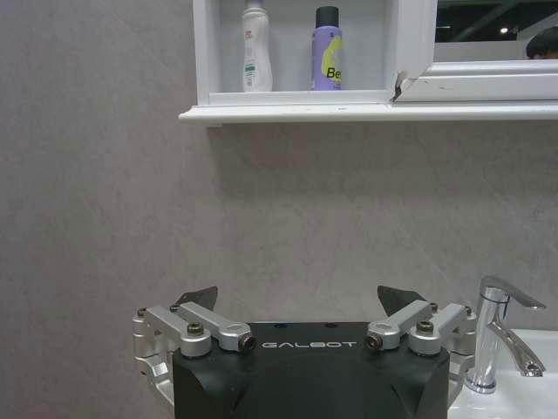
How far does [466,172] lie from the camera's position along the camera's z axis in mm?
580

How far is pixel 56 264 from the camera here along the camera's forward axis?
0.69 meters

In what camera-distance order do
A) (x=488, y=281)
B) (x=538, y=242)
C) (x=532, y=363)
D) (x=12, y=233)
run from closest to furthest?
(x=532, y=363)
(x=488, y=281)
(x=538, y=242)
(x=12, y=233)

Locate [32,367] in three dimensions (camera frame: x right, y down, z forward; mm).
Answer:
(-542, 335, 743)

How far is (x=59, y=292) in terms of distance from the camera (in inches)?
27.59

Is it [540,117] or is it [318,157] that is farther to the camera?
[318,157]

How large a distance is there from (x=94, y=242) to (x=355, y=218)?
0.51 metres

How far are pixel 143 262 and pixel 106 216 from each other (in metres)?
0.11

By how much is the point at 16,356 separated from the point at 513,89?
1.04 m

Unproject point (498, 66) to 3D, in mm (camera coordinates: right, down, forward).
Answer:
(284, -192, 445)

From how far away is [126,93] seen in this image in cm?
61.0

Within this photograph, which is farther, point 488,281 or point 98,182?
point 98,182

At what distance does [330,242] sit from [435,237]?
0.603 feet

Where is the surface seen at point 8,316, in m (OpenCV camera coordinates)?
(-0.578, 0.217, 0.721)

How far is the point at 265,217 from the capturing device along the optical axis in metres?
0.63

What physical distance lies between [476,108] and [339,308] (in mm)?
403

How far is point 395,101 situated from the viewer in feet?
1.53

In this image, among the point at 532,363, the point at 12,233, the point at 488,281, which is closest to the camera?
the point at 532,363

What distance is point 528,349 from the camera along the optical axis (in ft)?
1.54

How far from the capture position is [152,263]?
66.9 cm

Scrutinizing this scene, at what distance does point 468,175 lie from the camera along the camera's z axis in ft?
1.91

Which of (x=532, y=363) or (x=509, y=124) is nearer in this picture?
(x=532, y=363)

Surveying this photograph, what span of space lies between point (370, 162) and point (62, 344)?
73.2 cm
